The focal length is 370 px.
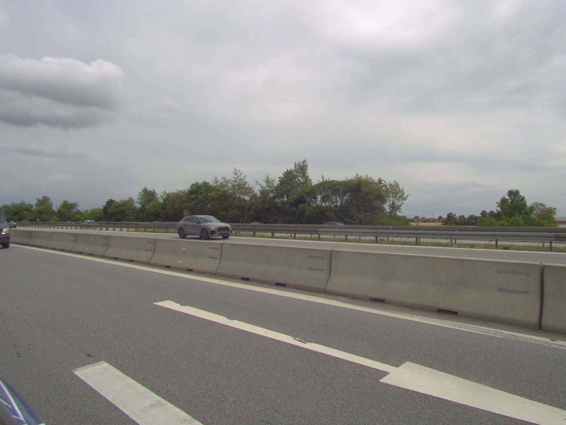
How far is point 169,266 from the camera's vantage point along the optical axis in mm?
10914

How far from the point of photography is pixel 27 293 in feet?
24.7

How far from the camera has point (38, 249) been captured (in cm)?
1866

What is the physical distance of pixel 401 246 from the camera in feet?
57.6

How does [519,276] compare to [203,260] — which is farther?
[203,260]

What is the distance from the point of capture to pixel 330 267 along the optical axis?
7.07 metres

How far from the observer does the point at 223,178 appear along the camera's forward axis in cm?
7745

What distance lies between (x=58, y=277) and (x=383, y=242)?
52.4 feet

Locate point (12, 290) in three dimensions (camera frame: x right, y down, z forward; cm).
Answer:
(-558, 158, 788)

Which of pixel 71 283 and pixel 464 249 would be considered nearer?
pixel 71 283

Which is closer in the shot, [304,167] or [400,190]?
[400,190]

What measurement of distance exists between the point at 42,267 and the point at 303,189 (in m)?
49.6

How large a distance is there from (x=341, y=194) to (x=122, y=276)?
4579 centimetres

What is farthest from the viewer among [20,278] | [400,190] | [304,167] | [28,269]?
[304,167]

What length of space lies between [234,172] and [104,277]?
231 feet

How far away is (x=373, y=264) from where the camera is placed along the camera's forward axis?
6.47 m

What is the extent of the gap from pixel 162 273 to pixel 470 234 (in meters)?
13.3

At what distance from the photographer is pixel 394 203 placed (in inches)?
2437

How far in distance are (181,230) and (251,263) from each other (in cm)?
1811

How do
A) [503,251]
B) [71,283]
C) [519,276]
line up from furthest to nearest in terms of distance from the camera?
[503,251]
[71,283]
[519,276]

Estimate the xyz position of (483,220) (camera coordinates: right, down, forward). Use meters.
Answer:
(40.64, 1.48, 72.75)

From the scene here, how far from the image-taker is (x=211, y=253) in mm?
9738

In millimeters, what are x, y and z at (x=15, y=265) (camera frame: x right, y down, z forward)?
(-8679, 1664, 12381)
